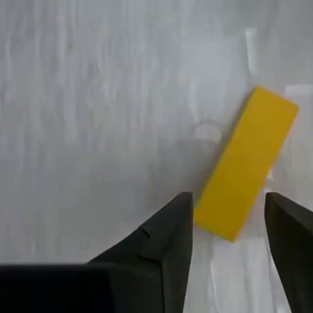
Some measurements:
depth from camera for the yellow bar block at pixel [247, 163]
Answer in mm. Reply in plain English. From the lens, the yellow bar block at pixel [247, 163] is about 137 millimeters away.
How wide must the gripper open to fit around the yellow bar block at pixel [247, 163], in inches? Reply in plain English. The real width of the yellow bar block at pixel [247, 163] is roughly 1.0 inches.
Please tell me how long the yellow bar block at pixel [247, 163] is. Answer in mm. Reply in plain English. The physical length of the yellow bar block at pixel [247, 163] comes to roughly 76 millimeters.
